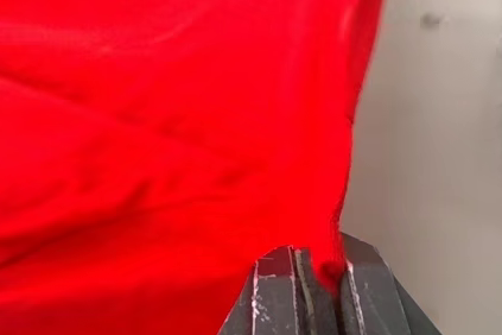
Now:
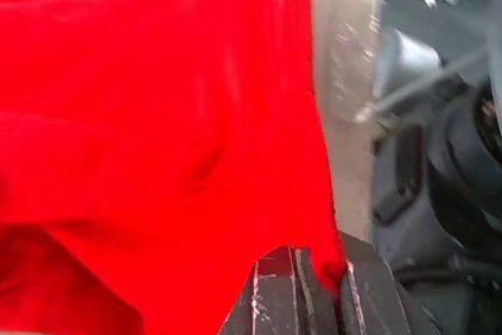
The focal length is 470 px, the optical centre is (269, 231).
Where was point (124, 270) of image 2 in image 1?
out of view
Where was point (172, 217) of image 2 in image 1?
hidden
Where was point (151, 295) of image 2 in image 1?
out of view
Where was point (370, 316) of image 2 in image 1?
on the gripper
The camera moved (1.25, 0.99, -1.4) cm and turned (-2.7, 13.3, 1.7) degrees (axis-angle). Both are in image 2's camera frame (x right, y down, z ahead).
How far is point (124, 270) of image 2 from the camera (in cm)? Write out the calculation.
Same point in image 1: out of view, so can't triangulate
Estimated depth ≈ 13.2 cm
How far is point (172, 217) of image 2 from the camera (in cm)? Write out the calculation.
Same point in image 1: hidden, so can't triangulate
Estimated depth ≈ 13.5 cm
